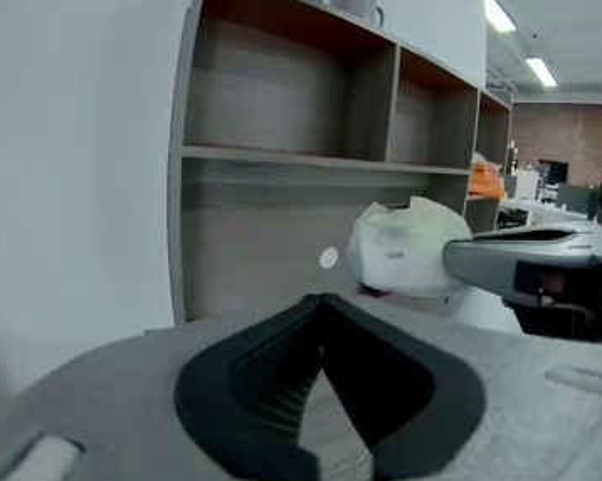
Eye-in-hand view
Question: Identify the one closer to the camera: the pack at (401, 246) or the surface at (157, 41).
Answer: The pack at (401, 246)

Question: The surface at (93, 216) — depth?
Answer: 338 mm

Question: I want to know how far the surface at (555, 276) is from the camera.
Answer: 101 mm

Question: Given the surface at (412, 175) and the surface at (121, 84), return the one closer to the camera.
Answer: The surface at (121, 84)

